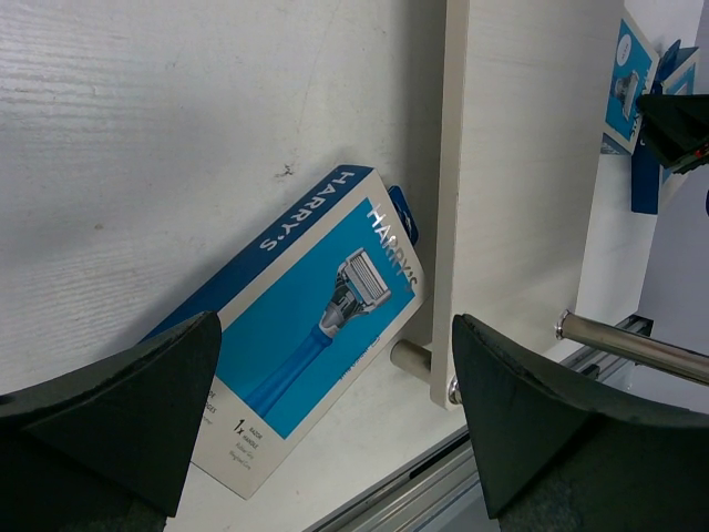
> How far into the scene is the surface at (387, 503), counting from the camera? Give it in cm. Reply in plain English.
The camera is 42.1 centimetres from the surface at (387, 503).
> Would you say the surface at (595, 326) or the surface at (383, 296) is farther from the camera? Reply in plain English.
The surface at (595, 326), it's more distant.
> So how far away from us is the surface at (187, 337) in this picture? Give it in cm. Reply in plain English.
Somewhere near 11.9 centimetres.
> closer one? the surface at (369, 398) / the surface at (513, 433)
Reply in plain English.
That's the surface at (513, 433).
> What's the depth of the surface at (392, 69) in this frame? Give it in cm. Reply in plain English.
29.5 centimetres or so.
